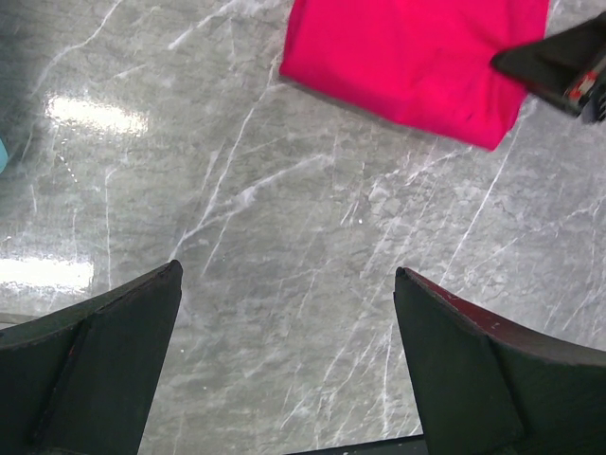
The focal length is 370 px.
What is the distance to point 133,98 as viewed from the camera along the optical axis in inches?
11.05

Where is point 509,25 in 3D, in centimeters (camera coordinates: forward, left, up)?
(33.5, -19.1, 18.7)

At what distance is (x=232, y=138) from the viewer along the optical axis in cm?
31.6

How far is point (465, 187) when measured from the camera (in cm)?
43.3

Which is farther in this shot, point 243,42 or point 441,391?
point 243,42

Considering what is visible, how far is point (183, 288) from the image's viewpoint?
0.318 m

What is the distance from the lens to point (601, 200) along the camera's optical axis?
55.0 cm

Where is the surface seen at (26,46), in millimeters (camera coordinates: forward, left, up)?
(250, 188, 125)

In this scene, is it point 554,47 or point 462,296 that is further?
point 462,296

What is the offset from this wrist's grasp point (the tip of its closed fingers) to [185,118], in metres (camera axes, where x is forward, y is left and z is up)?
(0.149, 0.088, 0.108)

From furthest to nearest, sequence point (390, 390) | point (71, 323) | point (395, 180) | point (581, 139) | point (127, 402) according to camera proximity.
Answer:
point (581, 139), point (390, 390), point (395, 180), point (127, 402), point (71, 323)

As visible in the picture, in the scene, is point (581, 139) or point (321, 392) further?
point (581, 139)

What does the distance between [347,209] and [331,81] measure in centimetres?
12.3

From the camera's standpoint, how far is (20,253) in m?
0.266

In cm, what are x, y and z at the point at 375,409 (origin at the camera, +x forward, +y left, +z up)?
(42.9, -8.6, -20.8)

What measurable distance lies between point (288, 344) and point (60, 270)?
0.688 feet

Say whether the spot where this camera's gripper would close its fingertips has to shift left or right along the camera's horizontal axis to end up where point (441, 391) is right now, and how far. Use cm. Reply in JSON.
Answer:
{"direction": "right", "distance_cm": 4.4}

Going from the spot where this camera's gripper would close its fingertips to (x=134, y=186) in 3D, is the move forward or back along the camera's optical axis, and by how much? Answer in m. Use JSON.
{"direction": "forward", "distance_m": 0.141}

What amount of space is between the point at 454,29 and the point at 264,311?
1.009ft

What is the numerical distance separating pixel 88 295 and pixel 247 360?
5.97 inches

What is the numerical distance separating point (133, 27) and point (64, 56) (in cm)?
5.3

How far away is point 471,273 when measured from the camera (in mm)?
458

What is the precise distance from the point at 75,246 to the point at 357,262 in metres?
0.255

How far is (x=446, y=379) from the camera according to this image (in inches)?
3.79

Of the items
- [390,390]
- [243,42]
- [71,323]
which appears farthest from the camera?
[390,390]

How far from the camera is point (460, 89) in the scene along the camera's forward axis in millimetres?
337

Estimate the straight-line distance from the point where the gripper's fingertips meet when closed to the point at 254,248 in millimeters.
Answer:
193
